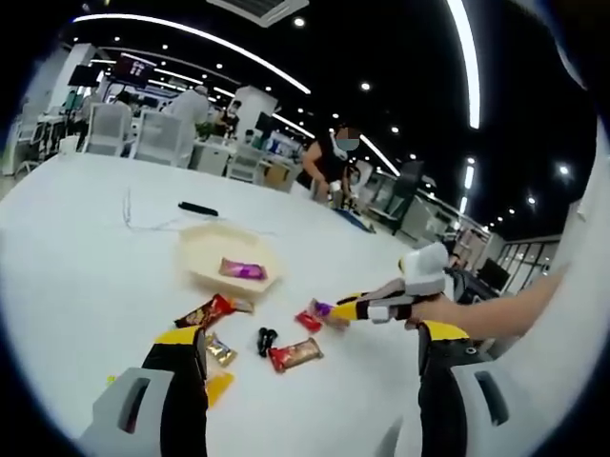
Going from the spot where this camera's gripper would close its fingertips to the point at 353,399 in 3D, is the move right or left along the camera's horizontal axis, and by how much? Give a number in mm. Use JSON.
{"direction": "right", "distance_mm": 62}

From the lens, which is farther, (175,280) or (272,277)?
(272,277)

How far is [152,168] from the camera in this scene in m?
0.625

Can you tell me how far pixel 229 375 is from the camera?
170 millimetres

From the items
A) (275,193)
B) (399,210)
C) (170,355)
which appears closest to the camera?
(170,355)

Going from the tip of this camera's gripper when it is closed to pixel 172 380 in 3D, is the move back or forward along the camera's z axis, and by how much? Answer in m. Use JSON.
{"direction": "back", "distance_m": 0.078}

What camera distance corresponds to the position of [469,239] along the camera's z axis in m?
4.277

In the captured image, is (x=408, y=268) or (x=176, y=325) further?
(x=408, y=268)

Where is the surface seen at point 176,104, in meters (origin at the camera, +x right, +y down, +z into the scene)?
(-1.362, -1.339, 1.439)

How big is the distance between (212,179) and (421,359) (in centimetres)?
98.9

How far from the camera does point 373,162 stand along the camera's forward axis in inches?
199.77

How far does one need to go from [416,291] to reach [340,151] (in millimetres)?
1538

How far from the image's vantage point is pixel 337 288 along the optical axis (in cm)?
47.0

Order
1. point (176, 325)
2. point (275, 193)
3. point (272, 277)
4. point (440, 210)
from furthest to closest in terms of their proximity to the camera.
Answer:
1. point (440, 210)
2. point (275, 193)
3. point (272, 277)
4. point (176, 325)

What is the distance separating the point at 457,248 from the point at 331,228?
5.197m

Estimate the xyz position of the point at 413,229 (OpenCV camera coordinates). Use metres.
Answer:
(2.907, -0.104, 5.105)

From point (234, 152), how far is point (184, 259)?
2763 millimetres

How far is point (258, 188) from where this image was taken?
3.542 ft

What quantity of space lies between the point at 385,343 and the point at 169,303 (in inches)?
15.08

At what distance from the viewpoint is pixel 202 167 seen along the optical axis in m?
2.354

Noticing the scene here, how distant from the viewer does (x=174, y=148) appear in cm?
129.0

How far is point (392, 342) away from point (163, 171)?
958 millimetres

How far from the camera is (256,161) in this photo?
2.957 metres

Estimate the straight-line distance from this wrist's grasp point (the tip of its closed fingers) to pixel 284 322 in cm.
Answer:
19.6

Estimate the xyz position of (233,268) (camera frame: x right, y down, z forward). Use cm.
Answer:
(-13.0, 5.9, 33.0)

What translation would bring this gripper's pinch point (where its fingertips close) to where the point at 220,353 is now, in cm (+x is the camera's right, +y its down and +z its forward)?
(-9.8, 8.7, 6.3)

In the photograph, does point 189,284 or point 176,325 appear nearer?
point 176,325
